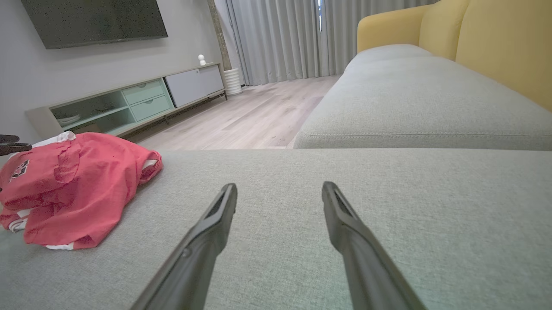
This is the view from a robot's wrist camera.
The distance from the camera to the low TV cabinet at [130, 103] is 1.81 meters.
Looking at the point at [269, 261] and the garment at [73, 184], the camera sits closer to the point at [269, 261].
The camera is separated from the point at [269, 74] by 3.61 meters.
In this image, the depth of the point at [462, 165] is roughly 0.24 meters.
